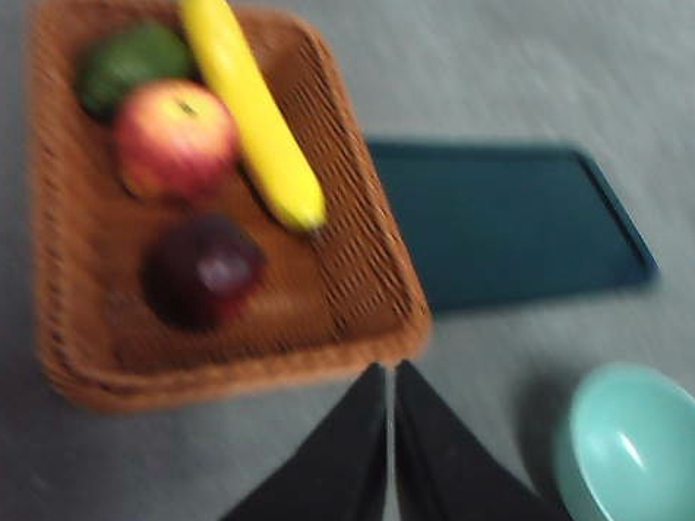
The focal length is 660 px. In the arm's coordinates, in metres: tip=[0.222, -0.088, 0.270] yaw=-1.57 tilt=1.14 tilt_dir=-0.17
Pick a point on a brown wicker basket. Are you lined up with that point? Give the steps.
Brown wicker basket: at (81, 360)
Spot straight below the gripper: below the picture
Offset right in the picture ≈ -0.079 m
Offset up in the picture ≈ 0.093 m
Picture right, in the arm's axes = (cos(yaw), sin(yaw)) = (cos(-1.57), sin(-1.57)) = (0.001, -1.000)
Picture up, in the arm's axes = (-sin(yaw), cos(yaw)) = (1.000, 0.001)
Move = offset right * picture right + offset up * picture up = -0.079 * (0.001, -1.000) + 0.093 * (1.000, 0.001) = (0.093, 0.079) m
Goal = tip + move = (0.222, -0.088) + (0.093, 0.079) = (0.315, -0.009) m
Length of the move = sqrt(0.093^2 + 0.079^2) = 0.122 m
Lined up (within 0.02 m)? 0.122 >= 0.02, so no
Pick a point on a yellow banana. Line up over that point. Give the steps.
Yellow banana: at (245, 98)
Spot straight below the gripper: below the picture
Offset right in the picture ≈ -0.038 m
Offset up in the picture ≈ 0.295 m
Picture right, in the arm's axes = (cos(yaw), sin(yaw)) = (cos(-1.57), sin(-1.57)) = (0.001, -1.000)
Picture up, in the arm's axes = (-sin(yaw), cos(yaw)) = (1.000, 0.001)
Move = offset right * picture right + offset up * picture up = -0.038 * (0.001, -1.000) + 0.295 * (1.000, 0.001) = (0.295, 0.038) m
Goal = tip + move = (0.222, -0.088) + (0.295, 0.038) = (0.517, -0.050) m
Length of the move = sqrt(0.295^2 + 0.038^2) = 0.297 m
Lined up already (within 0.02 m)? 0.297 >= 0.02, so no
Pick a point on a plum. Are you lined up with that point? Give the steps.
Plum: at (204, 268)
Spot straight below the gripper: below the picture
Offset right in the picture ≈ -0.038 m
Offset up in the picture ≈ 0.151 m
Picture right, in the arm's axes = (cos(yaw), sin(yaw)) = (cos(-1.57), sin(-1.57)) = (0.001, -1.000)
Picture up, in the arm's axes = (-sin(yaw), cos(yaw)) = (1.000, 0.001)
Move = offset right * picture right + offset up * picture up = -0.038 * (0.001, -1.000) + 0.151 * (1.000, 0.001) = (0.151, 0.038) m
Goal = tip + move = (0.222, -0.088) + (0.151, 0.038) = (0.373, -0.050) m
Length of the move = sqrt(0.151^2 + 0.038^2) = 0.156 m
Lined up (within 0.02 m)? 0.156 >= 0.02, so no
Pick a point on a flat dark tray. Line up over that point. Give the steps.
Flat dark tray: at (505, 221)
Spot straight below the gripper: below the picture
Offset right in the picture ≈ 0.187 m
Offset up in the picture ≈ 0.310 m
Picture right, in the arm's axes = (cos(yaw), sin(yaw)) = (cos(-1.57), sin(-1.57)) = (0.001, -1.000)
Picture up, in the arm's axes = (-sin(yaw), cos(yaw)) = (1.000, 0.001)
Move = offset right * picture right + offset up * picture up = 0.187 * (0.001, -1.000) + 0.310 * (1.000, 0.001) = (0.310, -0.187) m
Goal = tip + move = (0.222, -0.088) + (0.310, -0.187) = (0.532, -0.275) m
Length of the move = sqrt(0.310^2 + (-0.187)^2) = 0.362 m
Lined up already (within 0.02 m)? 0.362 >= 0.02, so no
